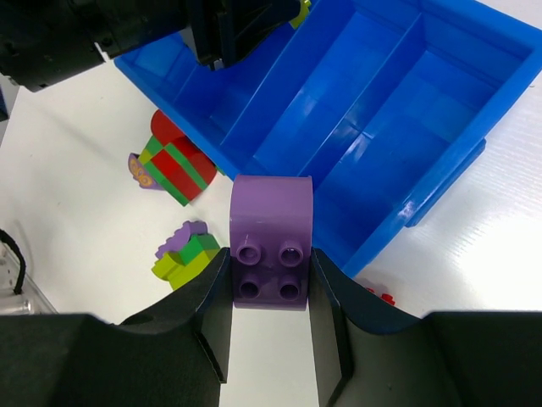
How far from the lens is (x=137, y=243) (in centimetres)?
45.1

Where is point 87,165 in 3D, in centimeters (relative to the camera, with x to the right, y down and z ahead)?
(-29.2, -6.4, 51.0)

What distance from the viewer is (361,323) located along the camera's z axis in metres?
0.066

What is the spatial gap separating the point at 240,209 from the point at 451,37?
0.229 m

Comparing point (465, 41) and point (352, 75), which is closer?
point (465, 41)

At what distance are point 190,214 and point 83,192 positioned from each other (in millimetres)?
219

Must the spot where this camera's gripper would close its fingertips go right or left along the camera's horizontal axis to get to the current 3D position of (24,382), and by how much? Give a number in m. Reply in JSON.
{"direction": "left", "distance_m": 0.020}

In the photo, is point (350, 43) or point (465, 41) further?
point (350, 43)

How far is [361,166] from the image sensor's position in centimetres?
31.5

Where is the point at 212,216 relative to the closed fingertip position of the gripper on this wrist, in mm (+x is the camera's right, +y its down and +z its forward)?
(-73, -11, 247)

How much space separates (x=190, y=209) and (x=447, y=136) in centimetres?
29.0

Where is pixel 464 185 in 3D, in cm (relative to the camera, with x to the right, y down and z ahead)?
(15.8, -1.9, 27.9)

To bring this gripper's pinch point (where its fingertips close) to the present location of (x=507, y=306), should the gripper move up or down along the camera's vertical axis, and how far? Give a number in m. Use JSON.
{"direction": "down", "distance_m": 0.057}

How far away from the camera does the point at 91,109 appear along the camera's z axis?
1.681 ft

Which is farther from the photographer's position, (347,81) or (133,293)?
(133,293)

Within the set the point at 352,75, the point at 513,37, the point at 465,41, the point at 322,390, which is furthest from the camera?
the point at 352,75

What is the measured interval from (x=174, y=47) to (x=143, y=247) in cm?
25.6

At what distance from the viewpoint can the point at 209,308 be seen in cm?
8.5

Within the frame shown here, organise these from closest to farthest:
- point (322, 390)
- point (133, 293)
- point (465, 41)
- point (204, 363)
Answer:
point (204, 363) → point (322, 390) → point (465, 41) → point (133, 293)

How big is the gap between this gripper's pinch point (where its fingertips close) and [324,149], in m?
0.163

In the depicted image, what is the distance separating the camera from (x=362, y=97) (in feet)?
0.895

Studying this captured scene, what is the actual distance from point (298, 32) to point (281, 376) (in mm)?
334

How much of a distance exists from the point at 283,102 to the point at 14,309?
0.542 m

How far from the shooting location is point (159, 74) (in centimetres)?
40.7

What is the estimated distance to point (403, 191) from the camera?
0.297 metres

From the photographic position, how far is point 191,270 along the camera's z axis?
0.366 meters

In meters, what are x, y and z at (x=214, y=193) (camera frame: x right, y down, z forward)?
(-0.074, -0.016, 0.396)
